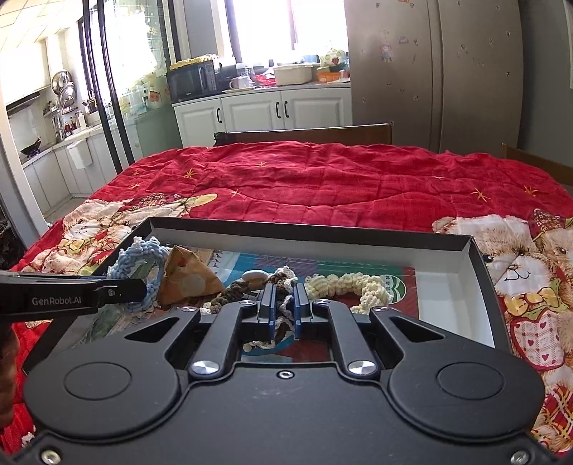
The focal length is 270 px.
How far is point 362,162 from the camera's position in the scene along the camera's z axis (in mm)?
412

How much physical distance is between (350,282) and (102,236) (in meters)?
0.34

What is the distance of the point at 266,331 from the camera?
0.09 meters

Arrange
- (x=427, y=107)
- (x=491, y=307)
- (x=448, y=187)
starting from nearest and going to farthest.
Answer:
(x=491, y=307) < (x=448, y=187) < (x=427, y=107)

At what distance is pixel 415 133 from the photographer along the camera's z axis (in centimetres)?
111.1

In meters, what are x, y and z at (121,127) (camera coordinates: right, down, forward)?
(-1.127, -0.678, 1.509)

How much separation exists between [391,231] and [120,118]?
1.91 metres

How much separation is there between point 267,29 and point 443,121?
1.56 m

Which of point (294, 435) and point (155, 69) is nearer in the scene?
point (294, 435)

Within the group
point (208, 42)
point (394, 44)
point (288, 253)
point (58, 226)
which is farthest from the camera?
point (208, 42)

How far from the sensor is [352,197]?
325 millimetres

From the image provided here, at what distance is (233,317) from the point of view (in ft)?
0.27

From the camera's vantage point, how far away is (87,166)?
2185 millimetres

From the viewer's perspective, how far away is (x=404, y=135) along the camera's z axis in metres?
1.14

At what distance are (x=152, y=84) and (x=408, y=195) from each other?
2.16 meters

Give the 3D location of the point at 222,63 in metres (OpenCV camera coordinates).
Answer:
(-0.453, -1.191, 1.657)

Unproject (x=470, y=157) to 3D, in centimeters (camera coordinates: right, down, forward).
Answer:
(33.4, -12.2, 38.4)

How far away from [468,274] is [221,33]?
2.33 meters

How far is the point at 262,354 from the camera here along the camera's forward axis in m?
0.16

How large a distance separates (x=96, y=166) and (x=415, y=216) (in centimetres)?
292.5

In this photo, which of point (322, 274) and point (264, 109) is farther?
point (264, 109)

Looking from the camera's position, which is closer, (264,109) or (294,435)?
(294,435)

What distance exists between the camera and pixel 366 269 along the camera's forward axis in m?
0.21
